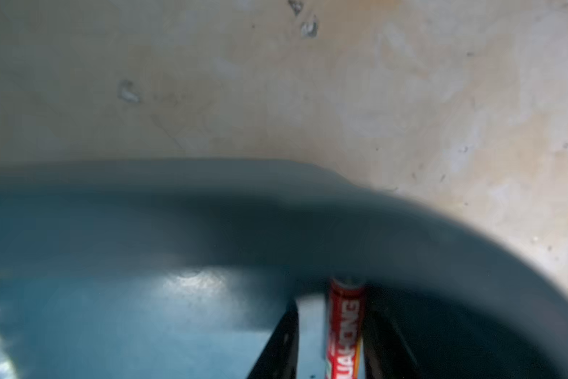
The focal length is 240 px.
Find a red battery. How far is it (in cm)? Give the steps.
Pixel: (343, 339)
Endpoints: (326, 338), (361, 340)
Apparent span = sqrt((361 - 326)**2 + (340 - 338)**2) = 35 px
Real span ~ 1.2 cm
Depth = focal length * real span / apparent span = 240 * 1.2 / 35 = 8.2 cm
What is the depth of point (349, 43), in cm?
7.3
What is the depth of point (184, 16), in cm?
6.5
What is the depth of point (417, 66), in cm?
7.8
